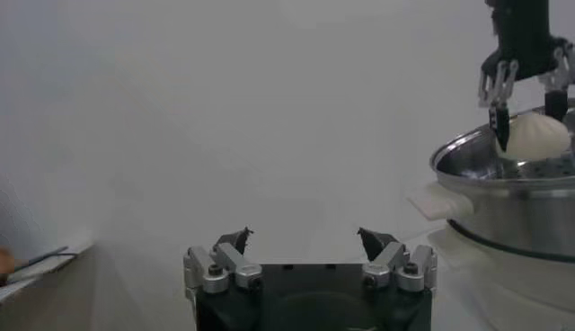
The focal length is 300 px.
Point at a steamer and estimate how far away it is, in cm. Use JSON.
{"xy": [512, 193], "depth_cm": 26.2}
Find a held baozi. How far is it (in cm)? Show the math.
Position in the image: (539, 135)
Edge pixels: (532, 111), (532, 160)
Size in pixels = 160 − 111 = 49 px
Physical size ≈ 5.8 cm
Distance = focal length × physical size ÷ size in pixels = 300 × 5.8 ÷ 49 = 35.5 cm
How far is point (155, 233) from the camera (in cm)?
65.5
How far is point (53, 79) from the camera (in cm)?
59.3
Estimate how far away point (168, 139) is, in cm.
61.3
